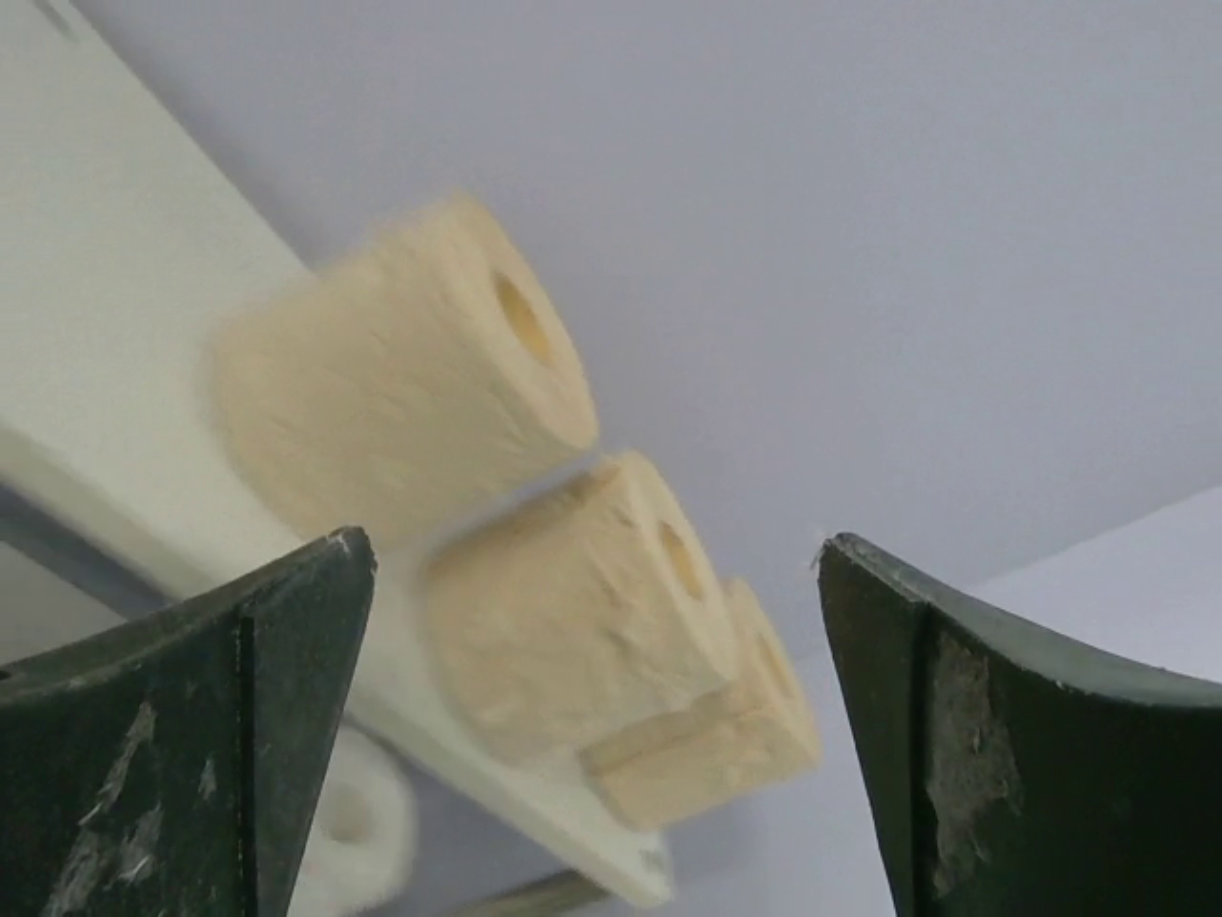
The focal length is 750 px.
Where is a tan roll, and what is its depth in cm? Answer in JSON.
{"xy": [409, 386], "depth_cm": 24.5}
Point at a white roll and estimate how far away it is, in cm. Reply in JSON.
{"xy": [358, 858], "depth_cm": 45.0}
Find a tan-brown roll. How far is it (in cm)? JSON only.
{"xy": [745, 736], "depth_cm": 37.8}
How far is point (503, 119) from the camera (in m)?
0.37
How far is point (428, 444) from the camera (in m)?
0.26
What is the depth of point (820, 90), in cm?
38.5
